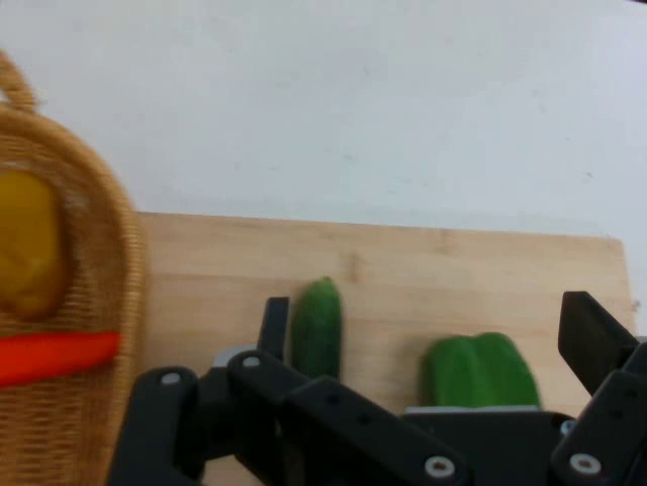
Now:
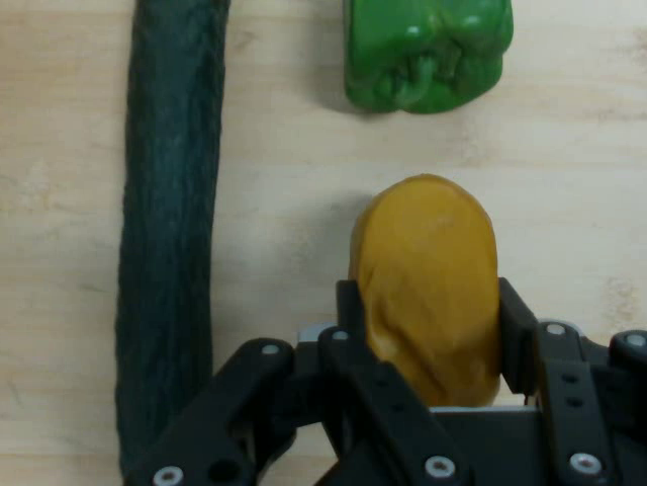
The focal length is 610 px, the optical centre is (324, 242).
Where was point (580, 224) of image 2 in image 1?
out of view
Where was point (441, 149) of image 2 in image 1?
out of view
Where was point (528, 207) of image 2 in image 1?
out of view
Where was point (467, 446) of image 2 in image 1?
on the gripper
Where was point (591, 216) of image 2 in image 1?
out of view
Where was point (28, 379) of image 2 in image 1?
out of view
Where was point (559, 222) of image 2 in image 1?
out of view
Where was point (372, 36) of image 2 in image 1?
hidden
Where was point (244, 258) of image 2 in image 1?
out of view
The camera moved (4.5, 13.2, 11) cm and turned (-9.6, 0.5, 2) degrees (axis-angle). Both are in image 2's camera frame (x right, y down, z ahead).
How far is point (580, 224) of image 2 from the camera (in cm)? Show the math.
In image 1: out of view, so can't triangulate
Estimated depth ≈ 26.5 cm
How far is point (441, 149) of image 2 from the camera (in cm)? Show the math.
In image 1: out of view, so can't triangulate
Estimated depth ≈ 27.1 cm
